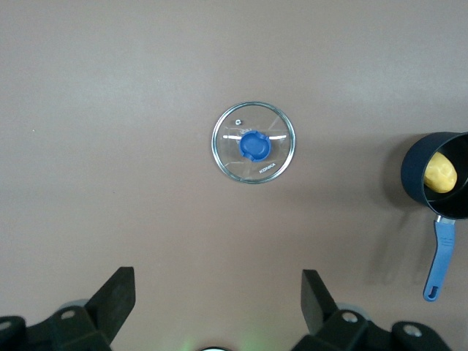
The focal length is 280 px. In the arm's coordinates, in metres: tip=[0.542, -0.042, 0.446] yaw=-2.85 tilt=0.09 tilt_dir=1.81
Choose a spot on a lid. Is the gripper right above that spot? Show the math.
Lid: pixel (254, 141)
Spot straight below the gripper: (232, 170)
Error right in the picture ~ 0.046 m
Error up in the picture ~ 0.065 m
Picture right, in the arm's axes = (cos(yaw), sin(yaw)) = (cos(-2.85), sin(-2.85)) = (-0.958, -0.287)
Picture up, in the arm's axes = (-sin(yaw), cos(yaw)) = (0.287, -0.958)
Move = error right * picture right + error up * picture up = 0.046 * (-0.958, -0.287) + 0.065 * (0.287, -0.958) = (-0.025, -0.075) m
New position = tip + move = (0.542, -0.042) + (-0.025, -0.075) = (0.517, -0.117) m
Distance to move = sqrt((-0.025)**2 + (-0.075)**2) = 0.079 m
Lined up (within 0.02 m)? 0.079 >= 0.02, so no
